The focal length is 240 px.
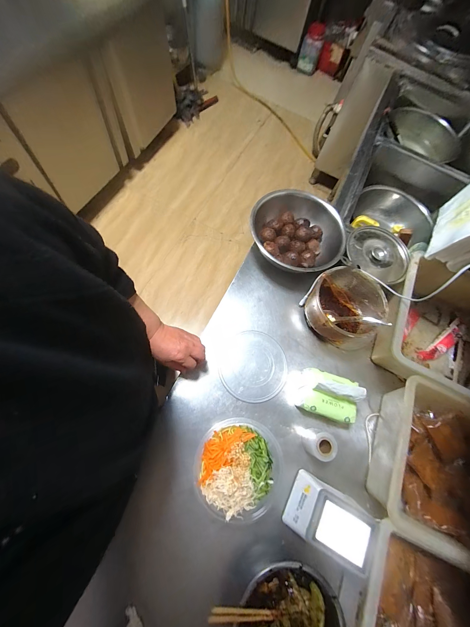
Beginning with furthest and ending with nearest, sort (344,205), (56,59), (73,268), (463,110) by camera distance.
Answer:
(463,110) > (56,59) > (344,205) > (73,268)

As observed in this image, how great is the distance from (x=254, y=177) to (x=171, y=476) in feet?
6.793

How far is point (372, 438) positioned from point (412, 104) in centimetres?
173.0

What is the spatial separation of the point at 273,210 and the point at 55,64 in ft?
3.634

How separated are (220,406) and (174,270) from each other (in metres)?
1.179

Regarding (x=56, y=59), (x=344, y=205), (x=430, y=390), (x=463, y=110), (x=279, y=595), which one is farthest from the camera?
(x=463, y=110)

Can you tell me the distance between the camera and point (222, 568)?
1.472ft

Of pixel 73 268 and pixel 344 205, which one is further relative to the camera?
pixel 344 205

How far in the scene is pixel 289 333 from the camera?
2.048 ft

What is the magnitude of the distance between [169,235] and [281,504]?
5.164 feet

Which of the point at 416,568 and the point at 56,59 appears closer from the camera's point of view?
the point at 416,568

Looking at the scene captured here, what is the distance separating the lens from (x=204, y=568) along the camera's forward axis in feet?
1.467

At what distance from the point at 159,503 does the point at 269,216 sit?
29.95 inches

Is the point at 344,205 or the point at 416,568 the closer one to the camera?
the point at 416,568

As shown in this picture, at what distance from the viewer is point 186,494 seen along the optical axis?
46.4 centimetres

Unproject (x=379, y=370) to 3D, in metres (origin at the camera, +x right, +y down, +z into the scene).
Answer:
(0.381, 0.151, 0.631)

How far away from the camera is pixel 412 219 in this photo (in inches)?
42.39

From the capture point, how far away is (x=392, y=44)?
125.1 cm

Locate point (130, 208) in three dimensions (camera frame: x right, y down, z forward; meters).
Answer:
(-0.712, -0.714, 1.629)

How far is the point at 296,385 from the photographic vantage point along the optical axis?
57.0cm

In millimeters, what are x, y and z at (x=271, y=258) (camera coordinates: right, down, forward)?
(93, -141, 608)

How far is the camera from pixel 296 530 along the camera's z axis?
0.440m

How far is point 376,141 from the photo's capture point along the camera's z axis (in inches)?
39.18
